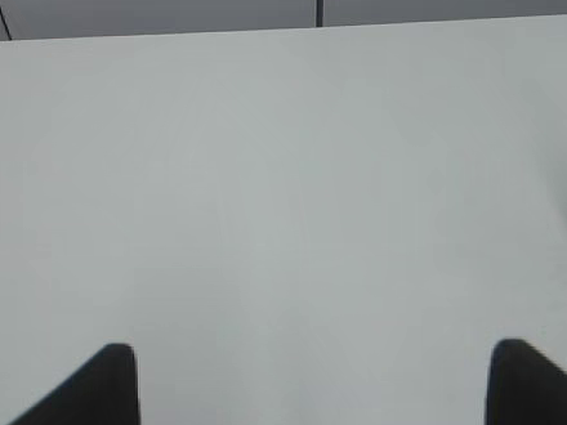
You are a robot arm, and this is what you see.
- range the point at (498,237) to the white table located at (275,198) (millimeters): 170
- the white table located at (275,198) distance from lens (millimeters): 497
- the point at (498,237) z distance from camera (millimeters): 462
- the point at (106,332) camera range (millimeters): 415
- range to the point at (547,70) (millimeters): 611
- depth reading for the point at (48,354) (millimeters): 405
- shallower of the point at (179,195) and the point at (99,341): point at (99,341)
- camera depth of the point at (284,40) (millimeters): 665
